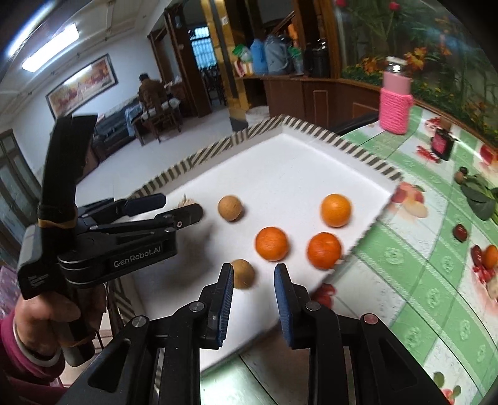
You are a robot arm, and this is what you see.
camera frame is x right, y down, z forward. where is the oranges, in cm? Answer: (1.8, 1.9, 16.2)
